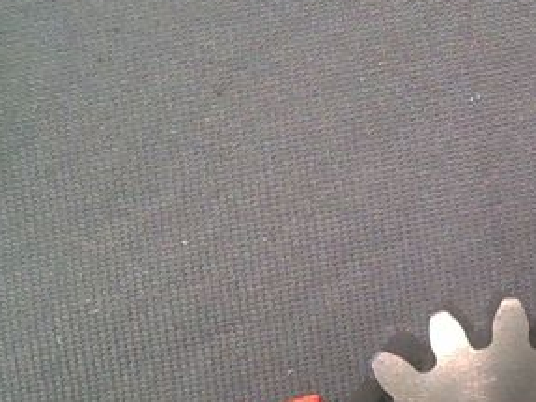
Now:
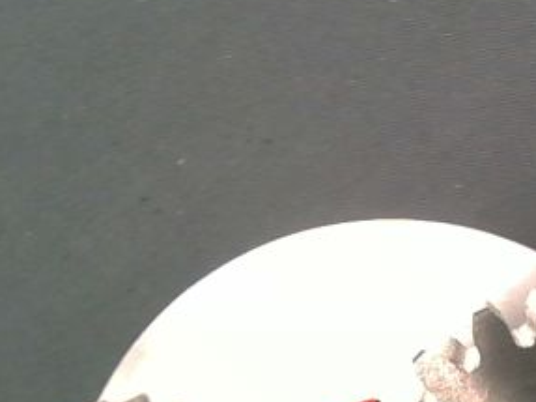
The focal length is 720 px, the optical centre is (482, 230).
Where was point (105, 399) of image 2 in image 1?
out of view
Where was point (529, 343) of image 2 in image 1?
moved
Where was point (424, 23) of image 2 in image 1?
out of view
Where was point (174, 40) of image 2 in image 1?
out of view
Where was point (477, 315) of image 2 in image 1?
moved
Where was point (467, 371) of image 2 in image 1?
moved
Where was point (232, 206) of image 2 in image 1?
out of view
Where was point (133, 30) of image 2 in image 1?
out of view
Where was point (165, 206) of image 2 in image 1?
out of view
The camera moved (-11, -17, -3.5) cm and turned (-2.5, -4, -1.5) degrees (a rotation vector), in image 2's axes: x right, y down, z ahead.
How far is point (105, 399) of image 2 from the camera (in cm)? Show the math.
In image 1: out of view, so can't triangulate
Depth by eye ~ 14.5 cm
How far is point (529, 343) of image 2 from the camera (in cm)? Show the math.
In image 1: it moved, so can't triangulate
Depth by eye ~ 8.0 cm
